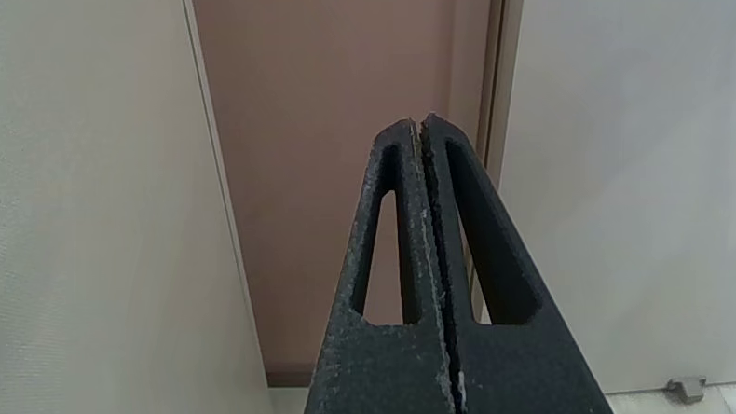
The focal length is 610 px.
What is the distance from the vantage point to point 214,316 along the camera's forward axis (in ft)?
1.855

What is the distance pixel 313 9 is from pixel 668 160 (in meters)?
0.399

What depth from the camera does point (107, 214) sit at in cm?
33.7

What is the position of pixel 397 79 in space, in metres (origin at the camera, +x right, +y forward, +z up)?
(0.033, 0.663, 0.143)

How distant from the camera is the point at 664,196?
0.648 metres

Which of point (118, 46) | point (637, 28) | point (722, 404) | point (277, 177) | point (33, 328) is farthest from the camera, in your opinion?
point (722, 404)

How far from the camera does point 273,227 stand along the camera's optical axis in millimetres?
794

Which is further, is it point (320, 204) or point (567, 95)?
point (320, 204)

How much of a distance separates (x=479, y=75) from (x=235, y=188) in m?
0.329

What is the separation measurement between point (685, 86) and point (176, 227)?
1.564 ft

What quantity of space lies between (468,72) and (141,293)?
1.327ft

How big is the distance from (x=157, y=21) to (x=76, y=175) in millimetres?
170

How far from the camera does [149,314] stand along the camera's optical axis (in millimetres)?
402

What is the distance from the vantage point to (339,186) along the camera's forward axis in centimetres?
75.4

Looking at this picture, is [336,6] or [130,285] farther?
[336,6]

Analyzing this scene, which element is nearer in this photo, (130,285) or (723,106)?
(130,285)

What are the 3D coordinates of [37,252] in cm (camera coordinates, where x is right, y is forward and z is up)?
(-14.5, 26.3, -1.9)

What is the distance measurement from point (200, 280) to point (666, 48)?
464 mm

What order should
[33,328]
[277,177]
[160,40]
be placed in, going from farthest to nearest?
[277,177], [160,40], [33,328]

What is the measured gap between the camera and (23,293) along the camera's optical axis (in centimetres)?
25.2

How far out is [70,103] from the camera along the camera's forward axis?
0.292 m

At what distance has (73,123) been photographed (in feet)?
0.966

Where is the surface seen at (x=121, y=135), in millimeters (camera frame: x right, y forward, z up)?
(-148, 358, 43)
